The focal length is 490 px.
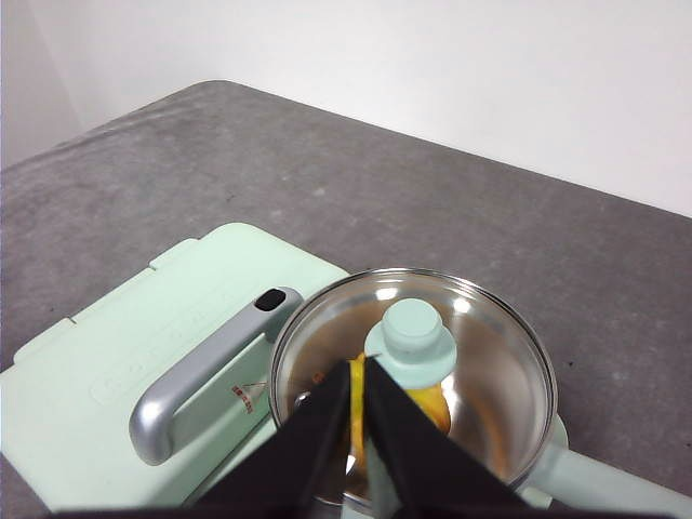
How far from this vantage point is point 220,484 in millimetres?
71

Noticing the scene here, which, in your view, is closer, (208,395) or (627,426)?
(208,395)

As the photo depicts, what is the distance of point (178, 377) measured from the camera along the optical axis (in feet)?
0.972

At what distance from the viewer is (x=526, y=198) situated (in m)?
0.643

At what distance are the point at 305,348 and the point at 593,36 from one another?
50.2 cm

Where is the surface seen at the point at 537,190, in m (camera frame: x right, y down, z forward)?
(0.245, -0.090, 0.655)

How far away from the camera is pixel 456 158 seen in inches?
28.64

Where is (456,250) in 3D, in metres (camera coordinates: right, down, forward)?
(0.120, -0.009, 0.570)

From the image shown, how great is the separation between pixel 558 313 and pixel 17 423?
0.462 meters

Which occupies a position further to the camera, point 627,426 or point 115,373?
point 627,426

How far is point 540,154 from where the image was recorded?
26.58 inches

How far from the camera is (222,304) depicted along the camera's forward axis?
0.394 meters

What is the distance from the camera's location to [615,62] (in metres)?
0.560

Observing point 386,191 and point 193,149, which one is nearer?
point 386,191

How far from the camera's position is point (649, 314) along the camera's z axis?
1.593ft

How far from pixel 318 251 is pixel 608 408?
333 mm

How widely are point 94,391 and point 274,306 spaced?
0.135 metres
